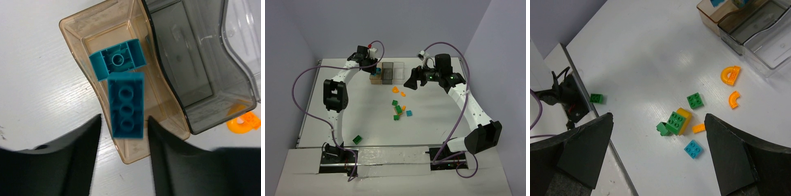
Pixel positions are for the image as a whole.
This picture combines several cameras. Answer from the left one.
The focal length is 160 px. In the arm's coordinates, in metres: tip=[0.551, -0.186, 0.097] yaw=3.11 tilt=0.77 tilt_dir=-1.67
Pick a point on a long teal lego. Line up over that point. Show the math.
Long teal lego: pixel (127, 104)
Spot straight below the gripper: (123, 118)
Gap right in the picture ≈ 0.004 m
Gap up in the picture ≈ 0.015 m
Picture right, in the arm's axes = (cos(yaw), sin(yaw)) = (cos(3.11), sin(3.11)) = (-1.000, 0.032)
Picture up, in the arm's axes = (-sin(yaw), cos(yaw)) = (-0.032, -1.000)
Move = gap right × picture right + gap up × picture up = 0.004 × (-1.000, 0.032) + 0.015 × (-0.032, -1.000) = (-0.004, -0.015) m
New position = tip + move = (0.551, -0.186) + (-0.004, -0.015) = (0.547, -0.201) m
Distance to move = √((-0.004)² + (-0.015)²) = 0.016 m
Already lined up (within 0.02 m)? 0.016 < 0.02, so yes
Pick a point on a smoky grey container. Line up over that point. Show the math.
Smoky grey container: pixel (191, 61)
Spot straight below the gripper: (123, 118)
Gap right in the picture ≈ 0.097 m
Gap up in the picture ≈ 0.063 m
Picture right, in the arm's axes = (cos(yaw), sin(yaw)) = (cos(3.11), sin(3.11)) = (-1.000, 0.032)
Picture up, in the arm's axes = (-sin(yaw), cos(yaw)) = (-0.032, -1.000)
Move = gap right × picture right + gap up × picture up = 0.097 × (-1.000, 0.032) + 0.063 × (-0.032, -1.000) = (-0.099, -0.060) m
New position = tip + move = (0.551, -0.186) + (-0.099, -0.060) = (0.452, -0.246) m
Distance to move = √((-0.099)² + (-0.060)²) = 0.116 m
Already lined up (within 0.02 m)? 0.116 ≥ 0.02, so no
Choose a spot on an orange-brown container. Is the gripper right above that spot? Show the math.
Orange-brown container: pixel (74, 28)
Spot straight below the gripper: (123, 118)
Gap right in the picture ≈ -0.051 m
Gap up in the picture ≈ 0.087 m
Picture right, in the arm's axes = (cos(yaw), sin(yaw)) = (cos(3.11), sin(3.11)) = (-1.000, 0.032)
Picture up, in the arm's axes = (-sin(yaw), cos(yaw)) = (-0.032, -1.000)
Move = gap right × picture right + gap up × picture up = -0.051 × (-1.000, 0.032) + 0.087 × (-0.032, -1.000) = (0.048, -0.089) m
New position = tip + move = (0.551, -0.186) + (0.048, -0.089) = (0.599, -0.275) m
Distance to move = √(0.048² + (-0.089)²) = 0.101 m
Lined up (within 0.02 m)? 0.101 ≥ 0.02, so no
